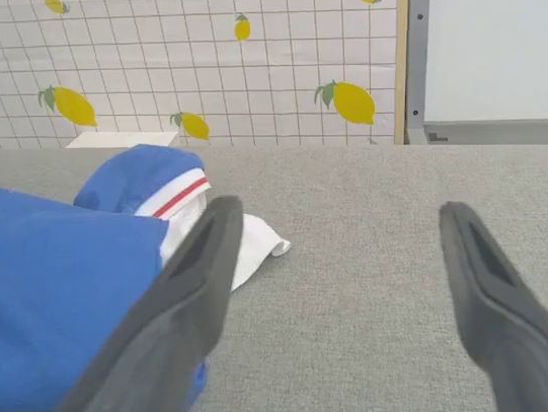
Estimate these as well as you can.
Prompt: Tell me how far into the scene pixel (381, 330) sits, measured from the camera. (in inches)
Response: 10.5in

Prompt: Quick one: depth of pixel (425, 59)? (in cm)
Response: 90.6cm

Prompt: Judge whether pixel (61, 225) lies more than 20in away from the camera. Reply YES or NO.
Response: NO

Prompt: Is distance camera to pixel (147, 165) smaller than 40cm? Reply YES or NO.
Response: YES

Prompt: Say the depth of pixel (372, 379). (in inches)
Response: 9.6in

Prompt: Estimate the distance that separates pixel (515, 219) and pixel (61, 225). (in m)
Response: 0.281m

